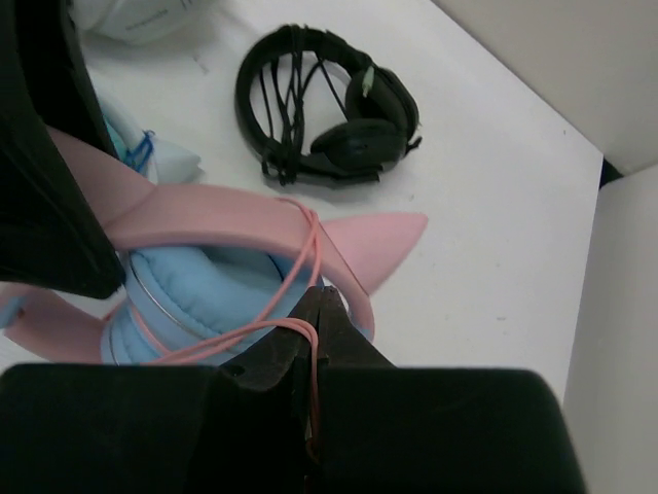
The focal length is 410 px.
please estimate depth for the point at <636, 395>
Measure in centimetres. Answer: 46.7 cm
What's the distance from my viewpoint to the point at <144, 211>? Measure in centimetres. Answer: 14.5 cm
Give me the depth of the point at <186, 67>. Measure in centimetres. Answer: 38.3 cm
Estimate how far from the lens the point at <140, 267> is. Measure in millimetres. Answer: 143 mm
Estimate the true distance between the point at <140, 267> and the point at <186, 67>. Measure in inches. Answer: 12.1 in
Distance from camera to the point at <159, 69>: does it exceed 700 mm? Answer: No
